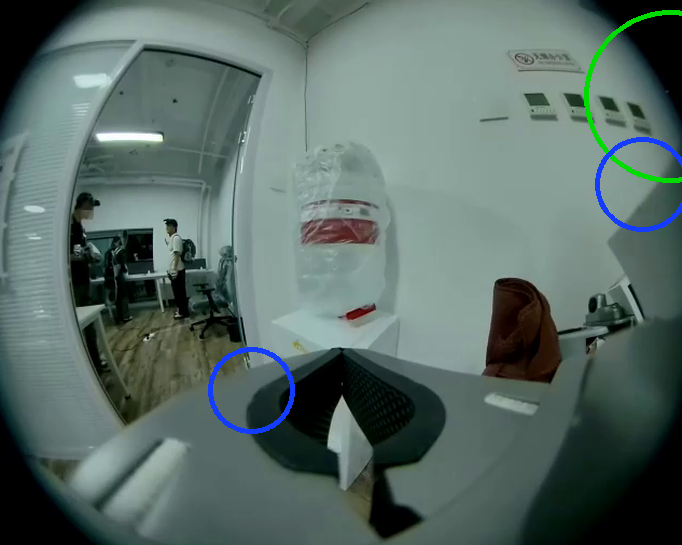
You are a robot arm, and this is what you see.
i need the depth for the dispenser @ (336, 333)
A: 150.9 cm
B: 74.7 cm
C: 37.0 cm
C

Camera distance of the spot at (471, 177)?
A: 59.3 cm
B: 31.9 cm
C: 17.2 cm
B

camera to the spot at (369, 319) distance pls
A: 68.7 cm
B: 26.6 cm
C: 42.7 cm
C

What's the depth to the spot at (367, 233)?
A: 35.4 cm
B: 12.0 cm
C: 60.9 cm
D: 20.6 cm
A

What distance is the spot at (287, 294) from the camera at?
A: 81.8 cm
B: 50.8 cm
A

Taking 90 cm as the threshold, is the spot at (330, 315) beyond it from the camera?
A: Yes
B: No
B

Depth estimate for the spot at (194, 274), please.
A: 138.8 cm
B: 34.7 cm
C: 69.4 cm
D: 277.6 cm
D

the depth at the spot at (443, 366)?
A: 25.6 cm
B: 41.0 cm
B

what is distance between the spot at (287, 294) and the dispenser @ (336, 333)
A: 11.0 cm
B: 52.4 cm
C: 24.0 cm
B

